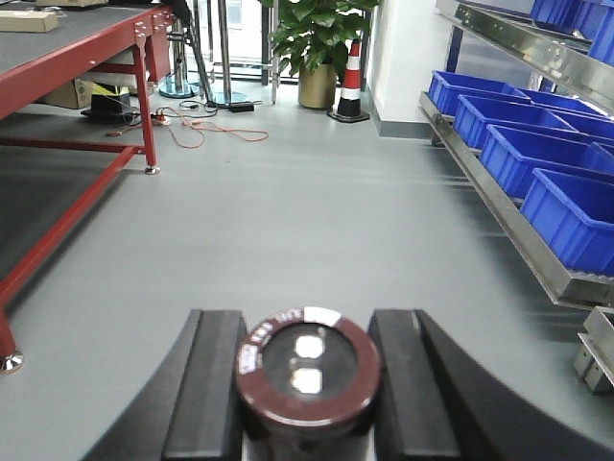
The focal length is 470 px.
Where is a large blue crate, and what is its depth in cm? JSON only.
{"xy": [568, 208], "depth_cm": 131.6}
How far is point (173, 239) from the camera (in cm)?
199.9
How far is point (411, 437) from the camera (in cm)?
7.0
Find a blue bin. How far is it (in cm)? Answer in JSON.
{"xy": [448, 85], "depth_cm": 246.3}
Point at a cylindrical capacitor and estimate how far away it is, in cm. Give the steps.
Position in the image: (308, 364)
Edges: (237, 383), (378, 383)
Apparent size = 378 - 237 = 141 px
Actual size: about 2.8 cm
Distance from the camera = focal length * actual size / apparent size = 470 * 2.8 / 141 = 9.3 cm
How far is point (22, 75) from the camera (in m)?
1.271
